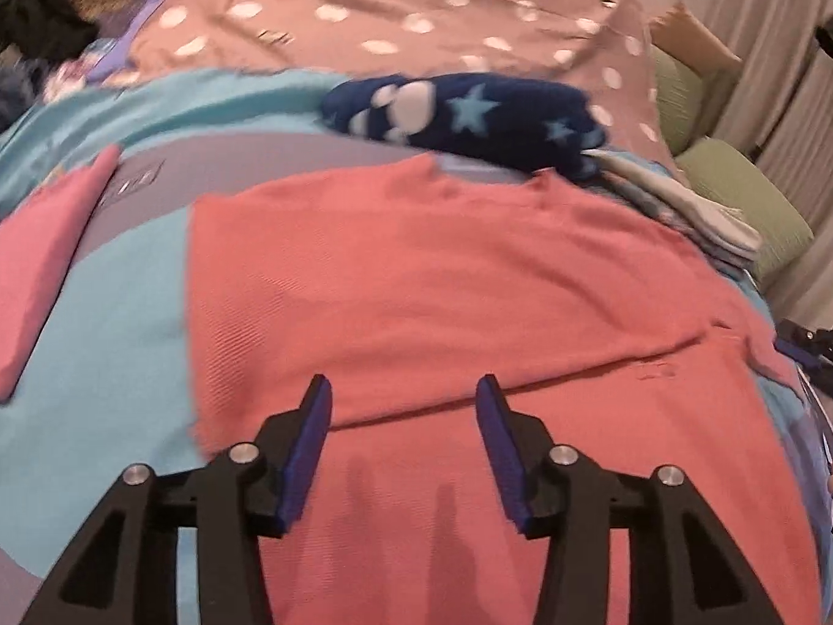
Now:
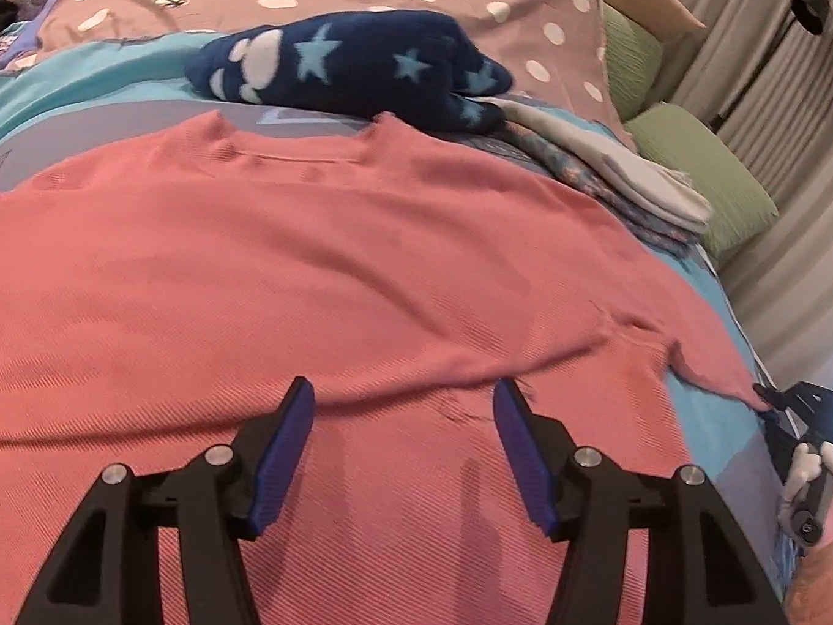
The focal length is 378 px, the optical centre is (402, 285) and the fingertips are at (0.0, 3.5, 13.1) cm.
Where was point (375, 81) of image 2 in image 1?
[527, 140]
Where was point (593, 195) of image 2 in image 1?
[681, 232]
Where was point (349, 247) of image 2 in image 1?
[569, 269]
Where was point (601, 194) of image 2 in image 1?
[687, 232]
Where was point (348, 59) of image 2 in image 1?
[507, 119]
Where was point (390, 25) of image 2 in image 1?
[538, 95]
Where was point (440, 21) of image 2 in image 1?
[574, 95]
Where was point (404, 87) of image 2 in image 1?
[548, 146]
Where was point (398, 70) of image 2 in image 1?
[550, 134]
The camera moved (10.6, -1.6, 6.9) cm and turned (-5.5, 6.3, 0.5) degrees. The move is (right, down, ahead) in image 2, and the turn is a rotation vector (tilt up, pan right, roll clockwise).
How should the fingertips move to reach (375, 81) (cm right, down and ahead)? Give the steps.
Same point in image 1: (527, 140)
Lens distortion: too large to triangulate
Depth ≈ 25.9 cm
Right of the camera ≈ -2.1 cm
Down from the camera ≈ -15.7 cm
Offset = (right, down, depth) - fingertips = (-2.1, -15.7, 25.9) - (0.0, 3.5, 13.1) = (-2.1, -19.2, 12.8) cm
Between the fingers? no
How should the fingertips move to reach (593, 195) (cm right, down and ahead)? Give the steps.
Same point in image 1: (681, 232)
Lens distortion: too large to triangulate
Depth ≈ 27.9 cm
Right of the camera ≈ 15.9 cm
Down from the camera ≈ -7.5 cm
Offset = (right, down, depth) - fingertips = (15.9, -7.5, 27.9) - (0.0, 3.5, 13.1) = (15.9, -11.0, 14.8) cm
Between the fingers? no
